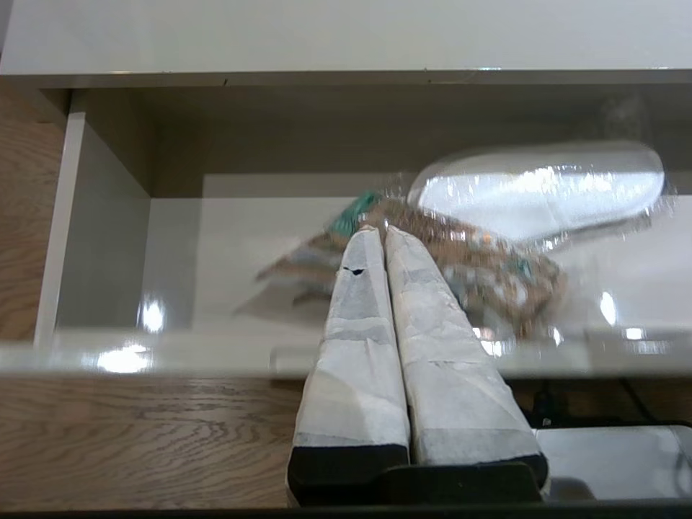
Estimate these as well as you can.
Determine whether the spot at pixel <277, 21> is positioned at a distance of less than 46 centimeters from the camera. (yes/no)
yes
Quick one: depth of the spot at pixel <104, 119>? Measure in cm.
42.7
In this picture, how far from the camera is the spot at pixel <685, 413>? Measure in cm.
84.5
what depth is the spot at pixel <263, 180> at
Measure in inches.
21.5
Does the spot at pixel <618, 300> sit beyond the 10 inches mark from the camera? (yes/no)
yes
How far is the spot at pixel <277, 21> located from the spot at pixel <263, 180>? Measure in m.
0.209
